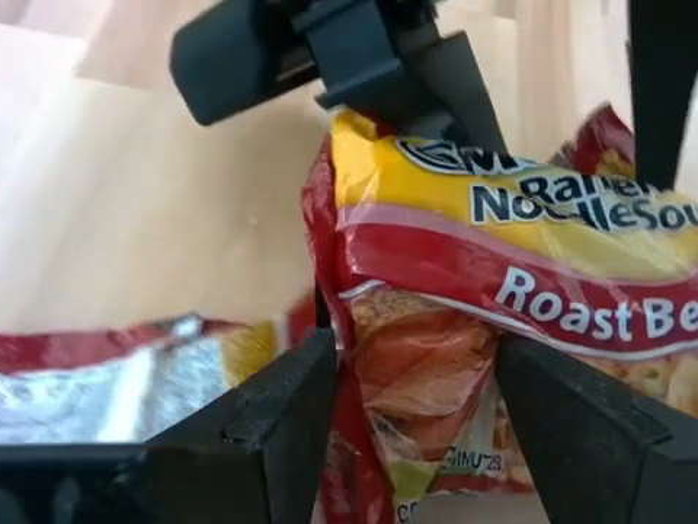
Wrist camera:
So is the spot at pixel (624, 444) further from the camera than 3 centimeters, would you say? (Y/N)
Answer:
Y.
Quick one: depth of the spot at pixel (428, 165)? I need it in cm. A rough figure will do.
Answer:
About 9 centimeters.
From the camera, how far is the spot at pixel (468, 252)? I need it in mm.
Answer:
About 89 millimeters.
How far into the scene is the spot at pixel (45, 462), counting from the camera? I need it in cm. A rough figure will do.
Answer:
About 4 centimeters.
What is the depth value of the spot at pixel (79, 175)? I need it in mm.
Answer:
About 171 millimeters.
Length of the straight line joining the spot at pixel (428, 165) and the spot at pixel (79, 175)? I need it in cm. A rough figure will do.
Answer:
About 13 centimeters.
